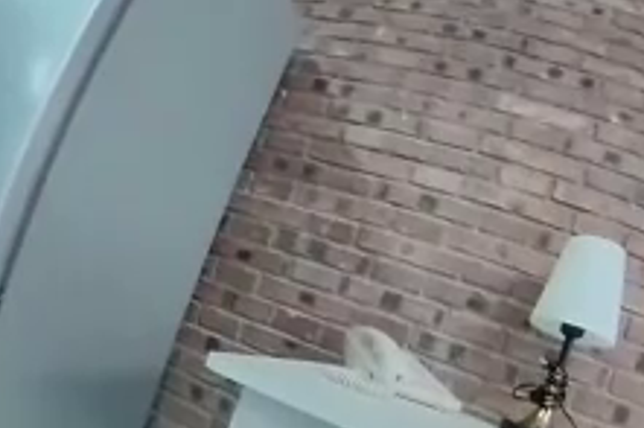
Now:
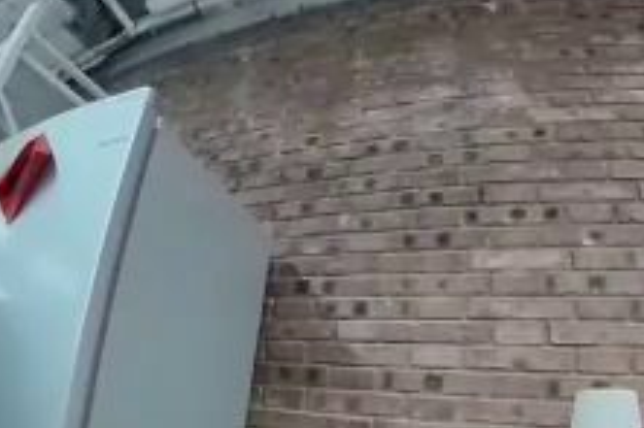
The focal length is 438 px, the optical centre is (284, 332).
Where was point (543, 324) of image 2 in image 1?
[550, 179]
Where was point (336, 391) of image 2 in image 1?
[329, 191]
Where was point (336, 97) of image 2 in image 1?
out of view
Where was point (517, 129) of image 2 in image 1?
[576, 1]
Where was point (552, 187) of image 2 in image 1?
[594, 61]
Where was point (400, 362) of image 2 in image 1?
[400, 176]
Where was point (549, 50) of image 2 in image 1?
out of view
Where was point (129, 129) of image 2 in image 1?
out of view
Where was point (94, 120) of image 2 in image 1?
out of view
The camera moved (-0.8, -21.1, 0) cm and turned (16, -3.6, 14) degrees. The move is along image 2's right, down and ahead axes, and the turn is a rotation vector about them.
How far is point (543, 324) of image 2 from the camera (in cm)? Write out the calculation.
In image 1: (550, 179)
Lens distortion: too large to triangulate
Estimated depth: about 88.2 cm
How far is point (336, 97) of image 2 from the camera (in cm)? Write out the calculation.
In image 1: out of view, so can't triangulate
Estimated depth: about 127.1 cm
